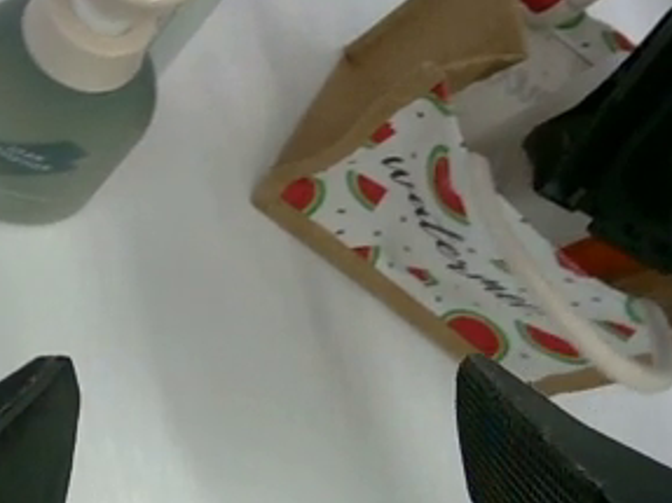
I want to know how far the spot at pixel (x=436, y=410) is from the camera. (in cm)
I'd say 55.1 cm.
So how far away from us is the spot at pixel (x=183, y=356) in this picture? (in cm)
47.5 cm or so.
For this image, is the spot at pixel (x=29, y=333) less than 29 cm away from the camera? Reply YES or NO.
NO
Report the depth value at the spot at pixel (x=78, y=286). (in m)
Around 0.456 m.
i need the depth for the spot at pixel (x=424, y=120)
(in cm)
It's roughly 44.1 cm from the lens.
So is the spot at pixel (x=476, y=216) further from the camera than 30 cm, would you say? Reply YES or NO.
YES
